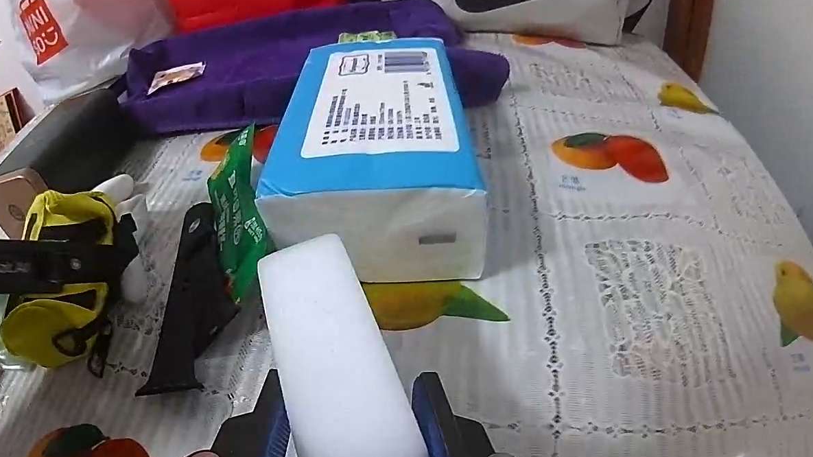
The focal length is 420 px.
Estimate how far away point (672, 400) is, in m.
0.129
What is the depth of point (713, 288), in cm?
15.7
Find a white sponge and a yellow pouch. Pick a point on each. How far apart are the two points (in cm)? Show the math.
White sponge: pixel (361, 448), depth ≈ 8.9 cm
Yellow pouch: pixel (49, 330), depth ≈ 16.4 cm
Gap across the image ≈ 14.9 cm
Depth gap = 16.4 − 8.9 = 7.5 cm
Distance = √(gap across the image² + depth gap²) = √(14.9² + 7.5²) = 16.7 cm
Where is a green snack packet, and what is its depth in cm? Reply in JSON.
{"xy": [243, 237], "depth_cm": 18.6}
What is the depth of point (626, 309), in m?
0.160
